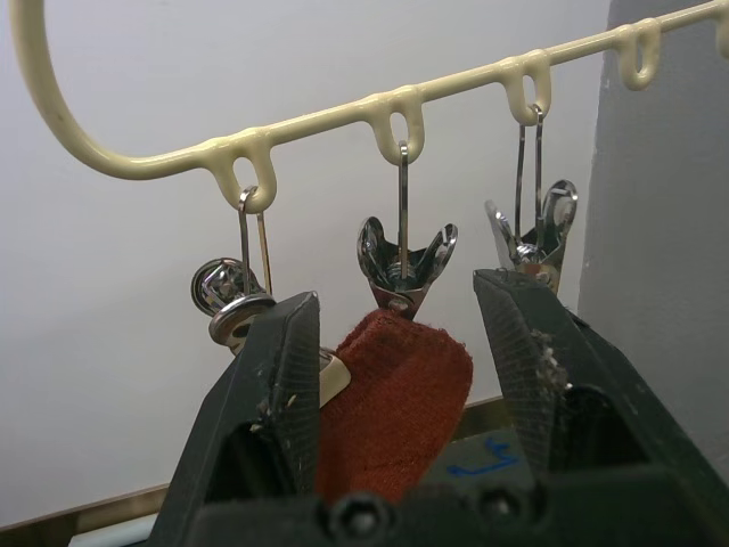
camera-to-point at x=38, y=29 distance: 0.11 meters
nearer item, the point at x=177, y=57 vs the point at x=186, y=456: the point at x=186, y=456
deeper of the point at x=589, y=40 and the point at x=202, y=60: the point at x=202, y=60
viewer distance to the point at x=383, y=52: 0.59 meters
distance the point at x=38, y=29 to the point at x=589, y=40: 0.17 meters
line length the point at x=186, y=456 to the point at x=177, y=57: 0.59 meters
